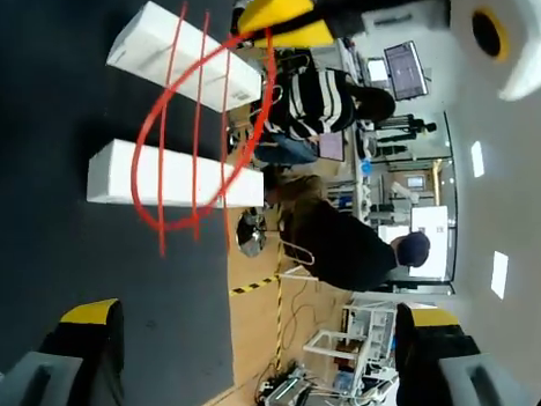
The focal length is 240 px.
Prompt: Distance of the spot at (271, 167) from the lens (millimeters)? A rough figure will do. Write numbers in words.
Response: two thousand ninety-seven millimetres

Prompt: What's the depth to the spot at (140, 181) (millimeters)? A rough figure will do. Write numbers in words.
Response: two hundred forty-five millimetres

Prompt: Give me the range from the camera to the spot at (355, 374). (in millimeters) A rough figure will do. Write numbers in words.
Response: two thousand one hundred ninety millimetres

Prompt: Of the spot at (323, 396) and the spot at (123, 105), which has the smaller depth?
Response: the spot at (123, 105)

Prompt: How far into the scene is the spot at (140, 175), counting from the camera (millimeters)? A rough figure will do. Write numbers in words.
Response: two hundred forty-five millimetres

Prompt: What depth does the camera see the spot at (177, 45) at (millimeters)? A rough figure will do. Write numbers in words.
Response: two hundred seventy-nine millimetres

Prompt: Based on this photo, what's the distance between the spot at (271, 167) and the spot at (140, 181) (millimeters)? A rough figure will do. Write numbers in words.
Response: one thousand eight hundred eighty millimetres

